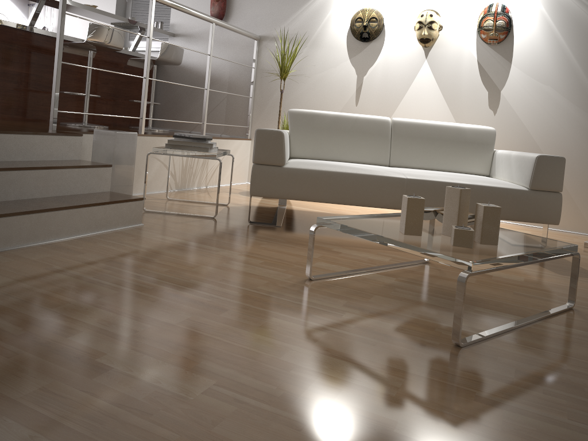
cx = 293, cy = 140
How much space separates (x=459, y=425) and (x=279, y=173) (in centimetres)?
190

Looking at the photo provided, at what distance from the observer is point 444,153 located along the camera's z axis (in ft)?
11.3

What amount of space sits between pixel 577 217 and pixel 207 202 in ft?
9.12

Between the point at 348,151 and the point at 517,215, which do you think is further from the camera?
the point at 348,151

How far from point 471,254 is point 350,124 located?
198 cm

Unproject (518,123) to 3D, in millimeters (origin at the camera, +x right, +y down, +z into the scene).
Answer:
(1784, -134, 4001)

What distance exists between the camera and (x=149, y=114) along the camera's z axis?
5.00m

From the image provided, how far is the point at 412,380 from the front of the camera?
1.25m

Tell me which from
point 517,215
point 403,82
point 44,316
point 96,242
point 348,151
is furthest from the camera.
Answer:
point 403,82

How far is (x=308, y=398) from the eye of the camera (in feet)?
3.67

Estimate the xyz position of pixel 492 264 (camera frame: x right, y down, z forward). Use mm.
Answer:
(611, 383, 1548)

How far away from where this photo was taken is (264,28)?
16.6ft

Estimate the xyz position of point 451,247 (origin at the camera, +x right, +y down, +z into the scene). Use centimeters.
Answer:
(52, 36, 167)

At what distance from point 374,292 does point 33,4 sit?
251 inches

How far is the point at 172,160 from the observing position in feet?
13.3

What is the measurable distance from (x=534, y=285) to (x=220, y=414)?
1.71 metres

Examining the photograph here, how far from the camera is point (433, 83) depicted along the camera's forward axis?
14.1ft

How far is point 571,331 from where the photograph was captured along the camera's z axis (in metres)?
1.69

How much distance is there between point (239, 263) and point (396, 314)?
0.74m

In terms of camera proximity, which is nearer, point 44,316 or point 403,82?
point 44,316

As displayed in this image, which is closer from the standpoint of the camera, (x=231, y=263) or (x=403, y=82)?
(x=231, y=263)

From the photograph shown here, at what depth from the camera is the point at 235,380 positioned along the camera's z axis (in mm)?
1169

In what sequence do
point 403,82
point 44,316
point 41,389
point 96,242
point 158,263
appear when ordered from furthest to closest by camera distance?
point 403,82
point 96,242
point 158,263
point 44,316
point 41,389
